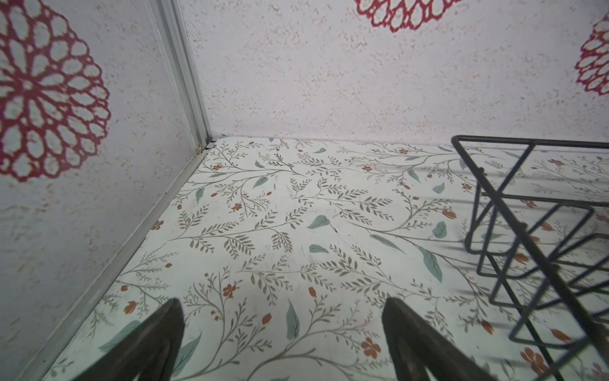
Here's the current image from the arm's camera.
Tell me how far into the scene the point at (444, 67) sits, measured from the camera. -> Approx. 36.8 centimeters
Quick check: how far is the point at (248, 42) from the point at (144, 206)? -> Approx. 32.5 centimeters
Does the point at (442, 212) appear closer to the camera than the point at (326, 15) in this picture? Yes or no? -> Yes
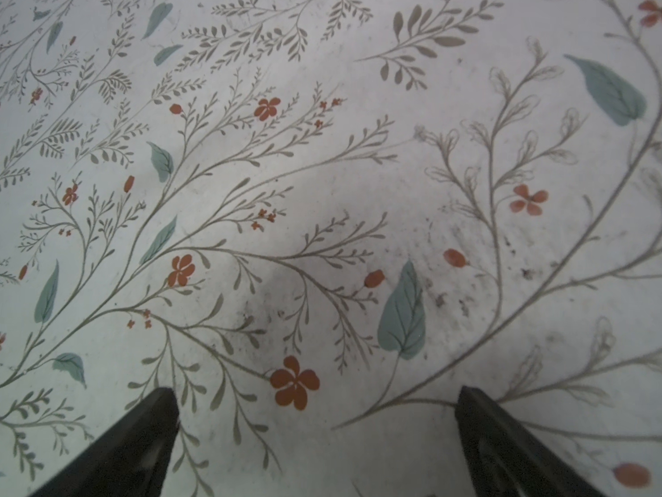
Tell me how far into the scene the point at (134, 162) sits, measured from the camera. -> Approx. 17.3 centimeters
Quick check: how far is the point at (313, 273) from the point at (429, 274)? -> Approx. 4.6 centimeters
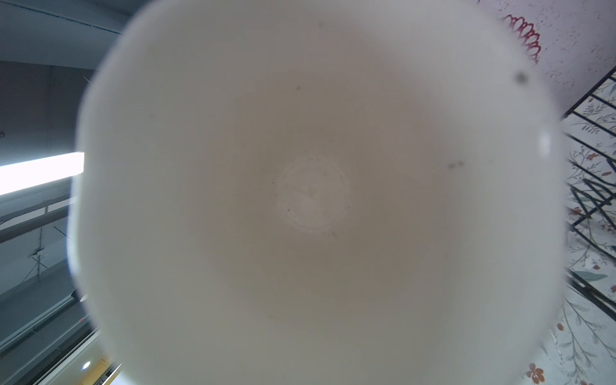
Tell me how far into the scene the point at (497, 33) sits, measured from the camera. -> Approx. 49.3 centimeters
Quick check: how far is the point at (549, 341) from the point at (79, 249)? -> Approx. 46.7 centimeters
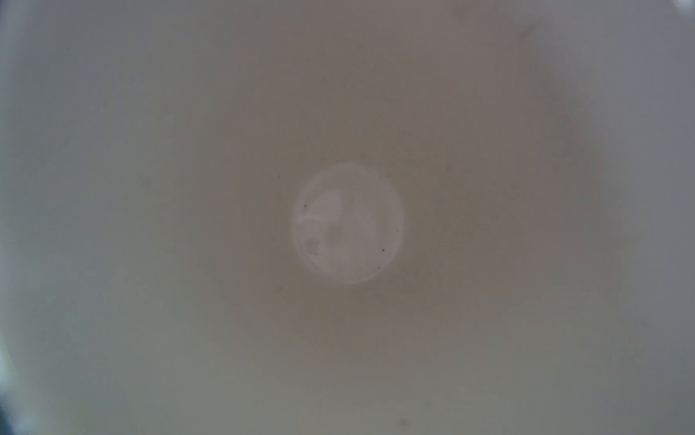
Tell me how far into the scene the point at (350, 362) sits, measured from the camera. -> Approx. 9.0 centimeters
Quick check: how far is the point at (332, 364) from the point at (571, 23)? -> Approx. 9.9 centimeters
